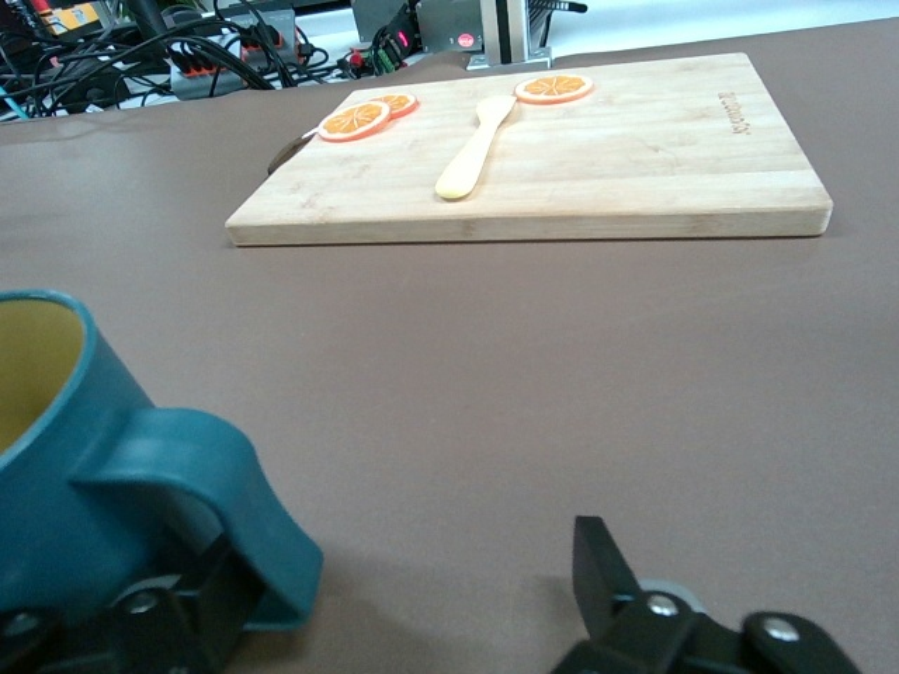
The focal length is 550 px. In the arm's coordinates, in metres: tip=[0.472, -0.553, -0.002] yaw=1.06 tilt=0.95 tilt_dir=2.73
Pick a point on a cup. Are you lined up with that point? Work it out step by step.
Cup: at (107, 473)
Spot straight below the gripper: (424, 561)
Offset right in the image ≈ -0.044 m
Offset up in the image ≈ -0.021 m (measured parallel to the ground, though from here the point appears above the landing spot)
Image right, in the arm's axes = (cos(yaw), sin(yaw)) = (cos(1.06), sin(1.06)) = (0.489, 0.872)
Image up, in the arm's axes = (-sin(yaw), cos(yaw)) = (-0.872, 0.489)
Move = offset right × image right + offset up × image up = -0.044 × (0.489, 0.872) + (-0.021) × (-0.872, 0.489) = (-0.003, -0.049) m
Target = tip + move = (0.472, -0.553) + (-0.003, -0.049) = (0.469, -0.602) m
Length of the move = √((-0.003)² + (-0.049)²) = 0.049 m
Lined up (within 0.02 m)? 0.049 ≥ 0.02, so no
